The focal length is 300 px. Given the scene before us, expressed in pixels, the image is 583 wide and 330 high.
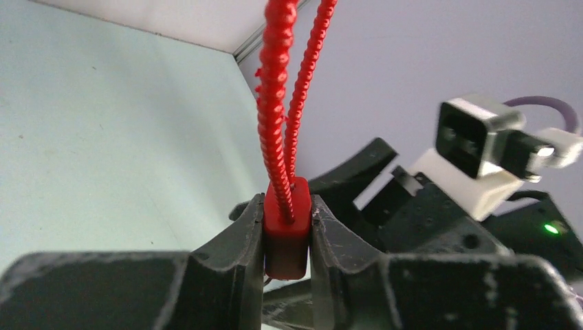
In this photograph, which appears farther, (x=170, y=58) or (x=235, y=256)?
(x=170, y=58)

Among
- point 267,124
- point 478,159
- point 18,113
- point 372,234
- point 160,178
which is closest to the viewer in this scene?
point 267,124

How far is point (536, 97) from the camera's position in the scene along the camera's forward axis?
614 mm

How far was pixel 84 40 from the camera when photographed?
52.6cm

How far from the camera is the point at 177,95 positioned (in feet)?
2.12

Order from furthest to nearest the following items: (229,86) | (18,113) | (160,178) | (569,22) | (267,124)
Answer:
(229,86) > (569,22) > (160,178) > (18,113) > (267,124)

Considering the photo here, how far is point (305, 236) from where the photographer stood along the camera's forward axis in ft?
0.36

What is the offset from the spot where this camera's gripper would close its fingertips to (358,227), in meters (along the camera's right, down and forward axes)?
(0.048, 0.026, 0.064)

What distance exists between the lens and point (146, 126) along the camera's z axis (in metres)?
0.55

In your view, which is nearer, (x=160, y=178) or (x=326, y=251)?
(x=326, y=251)

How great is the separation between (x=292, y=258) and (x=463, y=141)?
139 mm

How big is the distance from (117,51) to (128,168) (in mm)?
257

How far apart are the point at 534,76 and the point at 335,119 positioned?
45.1cm

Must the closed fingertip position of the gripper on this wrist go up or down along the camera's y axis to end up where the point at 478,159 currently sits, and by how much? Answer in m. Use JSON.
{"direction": "up", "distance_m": 0.022}

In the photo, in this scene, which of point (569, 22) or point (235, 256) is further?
point (569, 22)

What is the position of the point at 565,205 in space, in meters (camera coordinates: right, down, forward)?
(0.564, 0.084, 0.608)

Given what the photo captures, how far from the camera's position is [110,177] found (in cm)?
45.0

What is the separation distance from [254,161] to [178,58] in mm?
306

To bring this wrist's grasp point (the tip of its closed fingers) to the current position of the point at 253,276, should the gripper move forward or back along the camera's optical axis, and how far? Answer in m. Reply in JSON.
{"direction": "back", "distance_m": 0.063}

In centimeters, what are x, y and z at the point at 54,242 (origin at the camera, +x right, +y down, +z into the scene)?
(-29.4, 9.5, 36.0)

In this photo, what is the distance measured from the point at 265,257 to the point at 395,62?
0.74 meters

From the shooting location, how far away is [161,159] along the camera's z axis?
0.54 meters

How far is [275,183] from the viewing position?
0.09 metres

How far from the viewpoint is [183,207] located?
1.729 feet

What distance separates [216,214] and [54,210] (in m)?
0.26

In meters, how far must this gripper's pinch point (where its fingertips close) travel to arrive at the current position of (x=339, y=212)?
0.08

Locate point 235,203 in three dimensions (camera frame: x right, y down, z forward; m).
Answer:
(-0.125, 0.081, 0.633)
